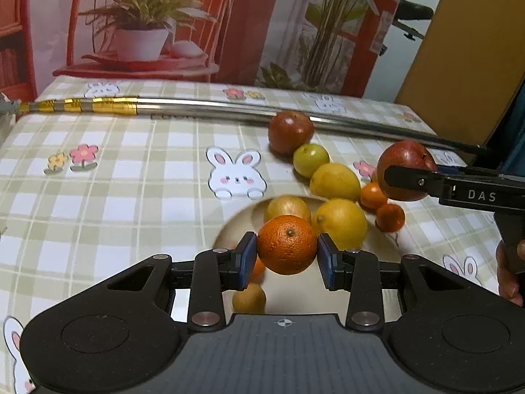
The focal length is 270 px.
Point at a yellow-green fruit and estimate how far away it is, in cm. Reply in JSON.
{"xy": [309, 157], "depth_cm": 33.9}
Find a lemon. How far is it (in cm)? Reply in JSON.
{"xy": [339, 218], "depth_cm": 24.5}
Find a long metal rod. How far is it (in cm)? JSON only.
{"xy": [127, 105], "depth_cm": 35.3}
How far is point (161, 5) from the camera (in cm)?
50.3
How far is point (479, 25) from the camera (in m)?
0.506
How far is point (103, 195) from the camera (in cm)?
24.9
